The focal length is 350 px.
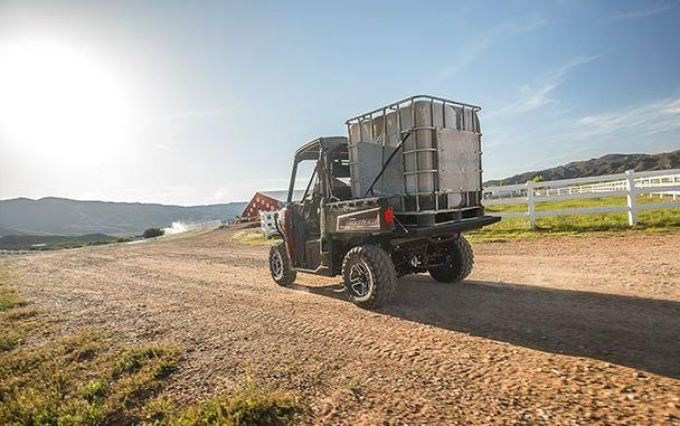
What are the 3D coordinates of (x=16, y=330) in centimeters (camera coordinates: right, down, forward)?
(-547, 199, 597)

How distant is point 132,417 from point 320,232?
14.5 ft

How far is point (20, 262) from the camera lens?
20109mm

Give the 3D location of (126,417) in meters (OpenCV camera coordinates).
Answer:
(-1.83, 1.75, 3.03)

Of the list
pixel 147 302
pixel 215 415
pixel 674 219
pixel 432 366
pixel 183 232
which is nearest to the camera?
pixel 215 415

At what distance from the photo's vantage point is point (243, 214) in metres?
55.3

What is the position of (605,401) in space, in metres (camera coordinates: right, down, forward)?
(2.00, 1.42, 2.66)

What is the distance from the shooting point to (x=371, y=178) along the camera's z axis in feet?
20.4

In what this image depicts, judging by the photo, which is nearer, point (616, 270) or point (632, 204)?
point (616, 270)

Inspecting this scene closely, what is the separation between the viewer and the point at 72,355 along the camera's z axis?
4.57 metres

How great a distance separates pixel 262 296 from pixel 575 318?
522cm

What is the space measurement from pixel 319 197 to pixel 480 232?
9.05 m

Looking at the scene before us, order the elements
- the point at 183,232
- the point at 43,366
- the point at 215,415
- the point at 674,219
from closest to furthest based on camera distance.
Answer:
the point at 215,415 → the point at 43,366 → the point at 674,219 → the point at 183,232

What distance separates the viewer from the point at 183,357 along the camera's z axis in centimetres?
421

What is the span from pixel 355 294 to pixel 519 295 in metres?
2.63

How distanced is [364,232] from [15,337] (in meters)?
5.74

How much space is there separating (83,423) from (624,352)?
16.2ft

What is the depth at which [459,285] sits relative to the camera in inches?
266

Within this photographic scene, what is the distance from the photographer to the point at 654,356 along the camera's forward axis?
328 centimetres

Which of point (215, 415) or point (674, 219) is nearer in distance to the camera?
point (215, 415)

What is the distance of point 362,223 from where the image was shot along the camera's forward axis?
5.75m

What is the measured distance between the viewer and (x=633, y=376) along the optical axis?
9.78ft

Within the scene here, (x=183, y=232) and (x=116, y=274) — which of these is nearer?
(x=116, y=274)
